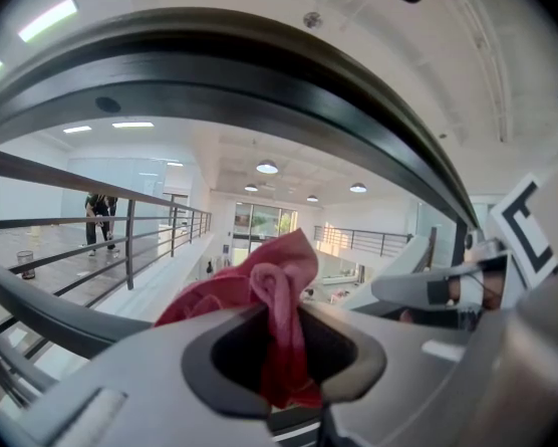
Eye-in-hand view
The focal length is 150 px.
Pixel (373, 199) sits 5.35 metres from the camera.
The z-distance from the camera to pixel (178, 268) is 1.76 metres.
Measured from the camera, pixel (215, 190) is 6.57 metres away.
Pixel (314, 231) and pixel (161, 273) sit about 7.85 metres from each other.
Between pixel (212, 231) and pixel (161, 273), the one closer to the camera is pixel (161, 273).
Between pixel (314, 231) and pixel (205, 269), the one lying at greater depth is pixel (314, 231).
Taking depth into account, pixel (215, 190) and pixel (212, 231) are 1.92 metres apart.
